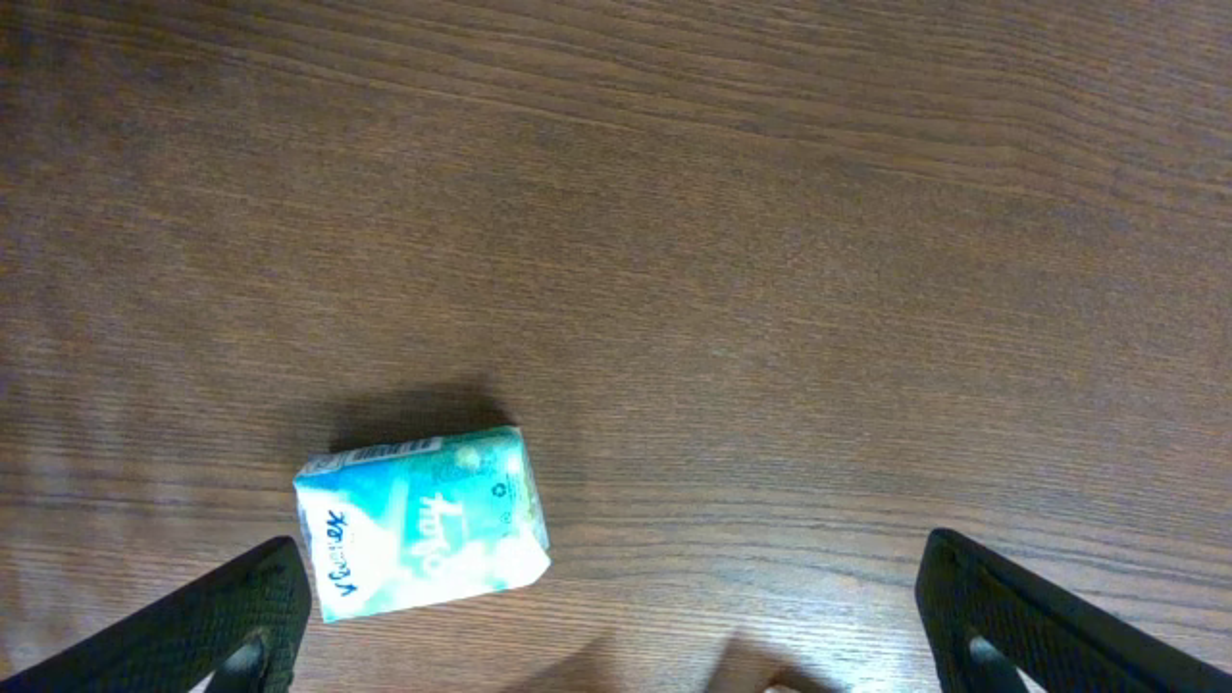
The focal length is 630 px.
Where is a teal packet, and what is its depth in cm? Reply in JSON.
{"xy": [420, 513], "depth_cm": 20.1}
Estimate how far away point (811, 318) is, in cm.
23.8
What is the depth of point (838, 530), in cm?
24.5
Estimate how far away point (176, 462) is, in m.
0.221
